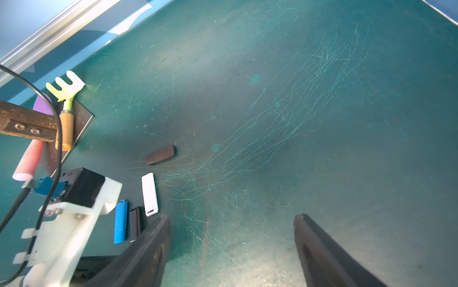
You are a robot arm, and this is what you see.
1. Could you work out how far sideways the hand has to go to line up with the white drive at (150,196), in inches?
4.9 inches to the left
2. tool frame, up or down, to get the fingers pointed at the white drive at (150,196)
down
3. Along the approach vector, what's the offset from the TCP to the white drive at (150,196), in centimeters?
about 12.2 centimeters
